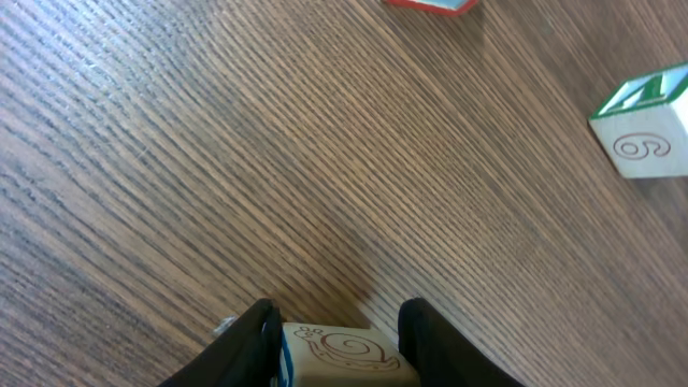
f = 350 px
Prompt: Are the gripper and the cube at pixel (639, 123) aligned to within 5 cm?
Response: no

Prompt: Say how the jaws should travel, in their own frame, to arrive at the red drawing at pixel (347, 350).
Response: 0.2 cm right; 0.1 cm down; 1.0 cm back

Prompt: How far forward is the cube at pixel (639, 123), measured from the fingertips along where the gripper points?
Response: around 5.4 cm

